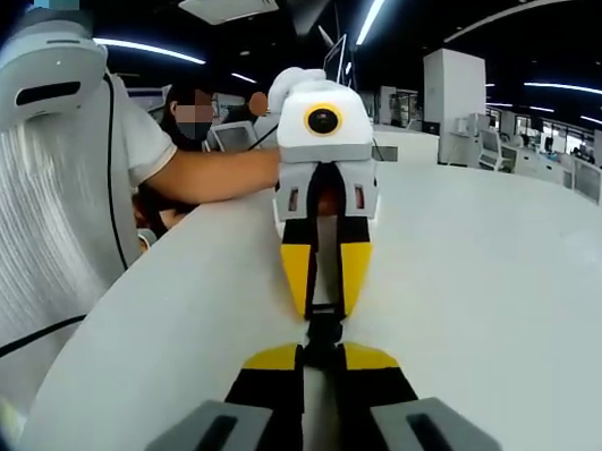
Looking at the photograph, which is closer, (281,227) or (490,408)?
(490,408)

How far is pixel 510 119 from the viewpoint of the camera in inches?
134.93

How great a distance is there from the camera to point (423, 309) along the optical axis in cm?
14.5

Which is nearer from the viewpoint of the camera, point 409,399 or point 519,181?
point 409,399

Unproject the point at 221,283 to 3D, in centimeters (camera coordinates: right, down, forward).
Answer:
(-7.0, 5.0, 19.5)

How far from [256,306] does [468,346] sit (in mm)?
151

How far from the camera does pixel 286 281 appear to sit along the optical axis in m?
0.192

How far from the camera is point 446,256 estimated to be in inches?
7.80

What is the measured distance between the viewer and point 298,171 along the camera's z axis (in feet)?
0.623

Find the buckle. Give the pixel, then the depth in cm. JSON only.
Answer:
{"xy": [322, 332], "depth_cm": 13.2}

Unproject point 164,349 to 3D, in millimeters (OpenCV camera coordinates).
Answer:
(-97, 83, 130)

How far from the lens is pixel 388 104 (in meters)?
4.755

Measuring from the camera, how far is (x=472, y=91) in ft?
9.833

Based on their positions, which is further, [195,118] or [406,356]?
[195,118]

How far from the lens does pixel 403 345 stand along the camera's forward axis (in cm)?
12.2

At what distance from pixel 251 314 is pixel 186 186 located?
0.292m

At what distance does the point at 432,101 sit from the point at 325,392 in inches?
203.14
